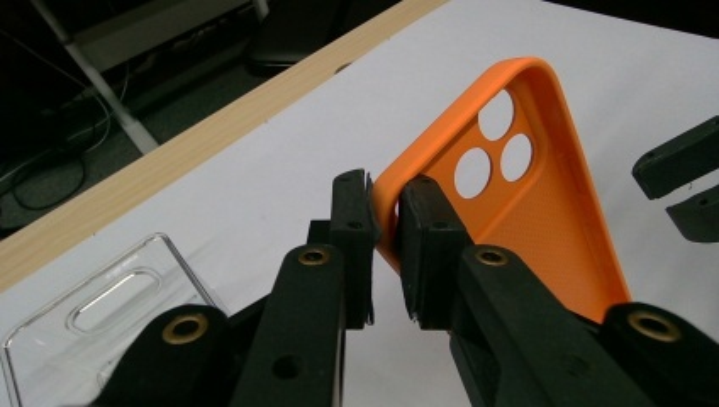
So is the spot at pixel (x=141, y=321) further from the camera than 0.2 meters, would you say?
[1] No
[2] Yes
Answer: 2
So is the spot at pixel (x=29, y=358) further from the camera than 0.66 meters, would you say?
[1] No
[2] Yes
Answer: 1
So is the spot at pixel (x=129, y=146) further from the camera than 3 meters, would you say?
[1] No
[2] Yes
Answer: 1
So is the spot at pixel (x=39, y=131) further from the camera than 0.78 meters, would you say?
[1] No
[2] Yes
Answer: 2
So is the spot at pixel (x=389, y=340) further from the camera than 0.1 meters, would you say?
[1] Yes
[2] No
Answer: 1
